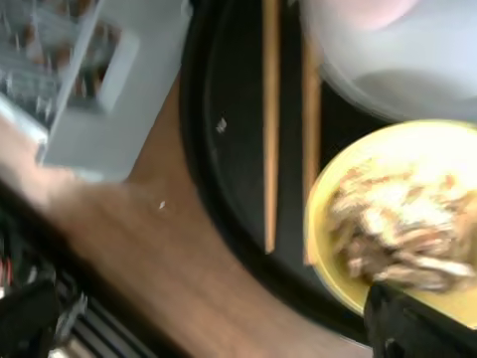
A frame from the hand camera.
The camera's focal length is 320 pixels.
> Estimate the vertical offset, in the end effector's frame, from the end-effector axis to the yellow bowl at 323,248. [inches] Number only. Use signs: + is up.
-1.9
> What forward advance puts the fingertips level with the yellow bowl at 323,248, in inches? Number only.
3.5
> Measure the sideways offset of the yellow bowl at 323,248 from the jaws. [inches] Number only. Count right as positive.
2.7
